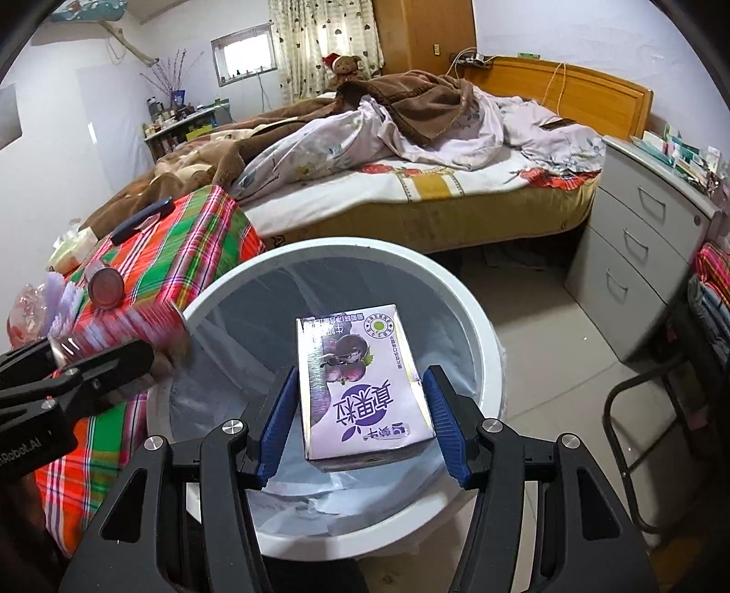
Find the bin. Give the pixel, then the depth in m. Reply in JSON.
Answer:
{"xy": [475, 315], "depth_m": 0.167}

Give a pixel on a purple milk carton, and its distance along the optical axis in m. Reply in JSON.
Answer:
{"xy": [361, 383], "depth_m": 0.109}

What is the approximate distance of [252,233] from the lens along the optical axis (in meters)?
0.51

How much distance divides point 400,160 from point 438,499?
0.79 m

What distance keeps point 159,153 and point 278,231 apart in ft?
7.42

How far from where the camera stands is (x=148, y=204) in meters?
0.53

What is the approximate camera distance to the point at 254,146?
57.7 centimetres

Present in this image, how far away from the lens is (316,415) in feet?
0.33

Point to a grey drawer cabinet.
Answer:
(639, 256)

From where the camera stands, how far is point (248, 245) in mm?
466

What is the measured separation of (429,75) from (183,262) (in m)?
1.07

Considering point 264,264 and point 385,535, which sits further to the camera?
point 264,264

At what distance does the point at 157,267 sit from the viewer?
0.914ft

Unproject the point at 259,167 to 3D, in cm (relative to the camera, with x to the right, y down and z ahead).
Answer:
(-23.1, -31.7, 57.5)

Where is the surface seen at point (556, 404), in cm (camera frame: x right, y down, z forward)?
(51.6, 26.4, 56.2)

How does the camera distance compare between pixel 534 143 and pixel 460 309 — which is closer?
pixel 460 309

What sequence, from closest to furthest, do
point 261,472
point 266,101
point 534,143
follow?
point 261,472 → point 534,143 → point 266,101

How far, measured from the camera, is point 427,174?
627 millimetres

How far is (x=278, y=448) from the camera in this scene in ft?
0.26

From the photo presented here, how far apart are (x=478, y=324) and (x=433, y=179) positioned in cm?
54.8
